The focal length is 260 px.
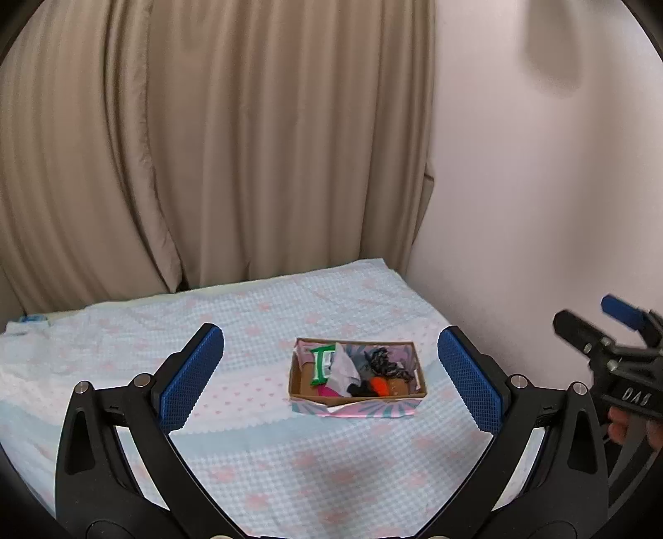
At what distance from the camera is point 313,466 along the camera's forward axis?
1.442ft

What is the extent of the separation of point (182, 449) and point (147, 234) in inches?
27.97

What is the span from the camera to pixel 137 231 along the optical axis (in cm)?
75.6

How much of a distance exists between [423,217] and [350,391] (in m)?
0.865

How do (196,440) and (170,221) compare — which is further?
(170,221)

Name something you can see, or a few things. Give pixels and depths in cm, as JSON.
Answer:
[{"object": "white cloth", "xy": [342, 366], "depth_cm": 59.8}, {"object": "checked bedspread", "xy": [257, 452], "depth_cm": 46.1}, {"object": "orange ball", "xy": [378, 385], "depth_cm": 58.2}, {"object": "pale wall", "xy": [538, 186], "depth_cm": 58.0}, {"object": "cardboard box", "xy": [356, 404], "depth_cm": 52.1}, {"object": "green-and-white packet", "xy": [322, 365], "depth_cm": 60.3}]

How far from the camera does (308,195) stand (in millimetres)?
932

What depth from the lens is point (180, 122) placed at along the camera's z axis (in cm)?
66.7

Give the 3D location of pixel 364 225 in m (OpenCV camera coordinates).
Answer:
(0.149, -0.148, 1.164)

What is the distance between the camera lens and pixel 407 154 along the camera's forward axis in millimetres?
1018

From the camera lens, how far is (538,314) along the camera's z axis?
2.042 feet

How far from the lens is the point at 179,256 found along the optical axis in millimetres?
863

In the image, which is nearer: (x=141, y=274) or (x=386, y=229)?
(x=141, y=274)

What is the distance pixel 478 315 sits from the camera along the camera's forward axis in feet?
2.877

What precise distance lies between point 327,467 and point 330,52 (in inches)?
48.78

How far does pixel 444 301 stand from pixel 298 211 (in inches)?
29.08

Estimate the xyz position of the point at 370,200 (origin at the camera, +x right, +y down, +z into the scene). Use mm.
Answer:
(167, -254, 1105)

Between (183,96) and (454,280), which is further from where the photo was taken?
(454,280)
